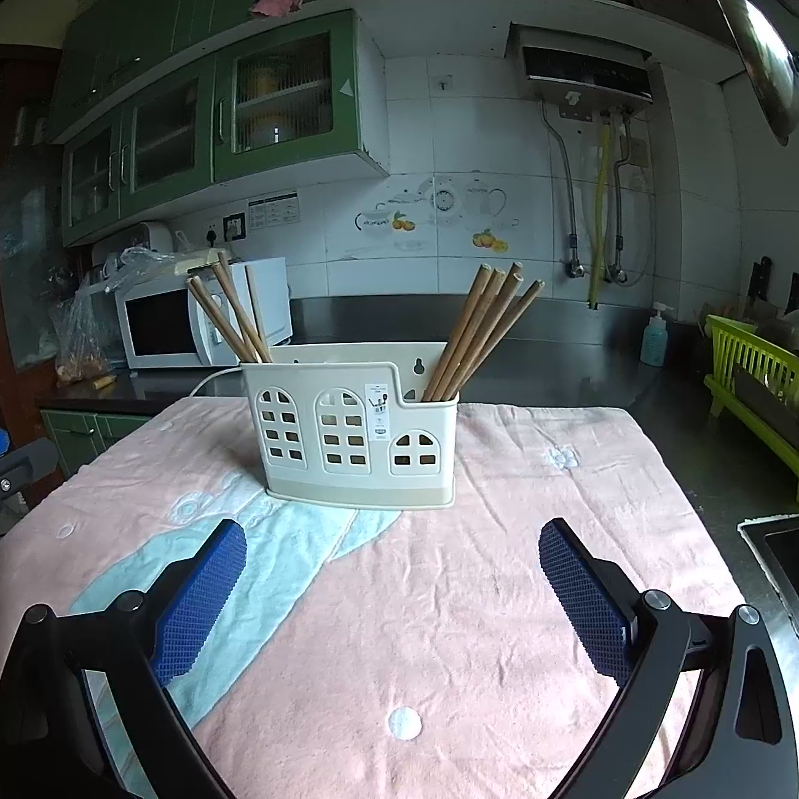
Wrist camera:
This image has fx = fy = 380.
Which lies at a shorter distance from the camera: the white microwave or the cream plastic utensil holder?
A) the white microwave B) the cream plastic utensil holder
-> B) the cream plastic utensil holder
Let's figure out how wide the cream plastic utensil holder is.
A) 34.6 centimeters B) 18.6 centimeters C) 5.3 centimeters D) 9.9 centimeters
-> B) 18.6 centimeters
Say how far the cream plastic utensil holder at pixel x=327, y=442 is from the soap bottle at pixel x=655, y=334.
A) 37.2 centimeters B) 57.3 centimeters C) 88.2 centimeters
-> C) 88.2 centimeters
